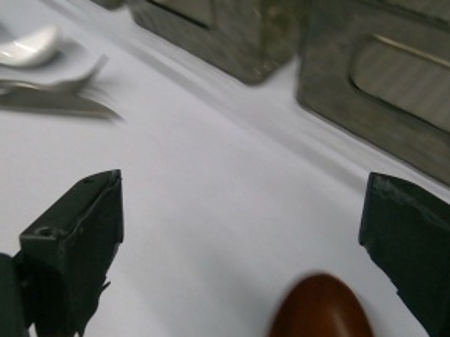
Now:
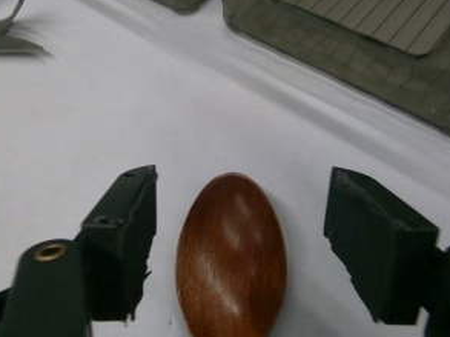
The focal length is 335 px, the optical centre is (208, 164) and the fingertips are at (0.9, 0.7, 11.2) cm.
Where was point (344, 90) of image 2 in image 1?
[422, 177]
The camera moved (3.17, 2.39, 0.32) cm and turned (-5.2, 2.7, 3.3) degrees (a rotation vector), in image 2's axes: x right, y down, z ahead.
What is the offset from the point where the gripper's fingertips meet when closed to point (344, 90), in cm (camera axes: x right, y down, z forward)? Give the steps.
Match in image 1: (422, 177)
Lens distortion: small
Without the rotation = (422, 177) rotated by (5.2, -2.7, -3.3) degrees = (400, 135)
Disparity in x = 400 - 344 = 56 px
Pixels from centre = 400 - 208 = 192 px
Depth = (focal length * move right - pixels from centre * move ahead) / disparity = (335 * 3.17 - 192 * 0.32) / 56 = (1061.95 - 61.44) / 56 = 1000.51 / 56 = 17.9 cm
Right of the camera = (x - centre x) * depth / focal length = (344 - 208) * 17.9 / 335 = 7.3 cm
Down from the camera = (y - centre y) * depth / focal length = (90 - 164) * 17.9 / 335 = -4.0 cm
From the fingertips = (right, down, depth) - fingertips = (7.3, -4.0, 17.9) - (0.9, 0.7, 11.2) = (6.4, -4.7, 6.7) cm
Between the fingers? no
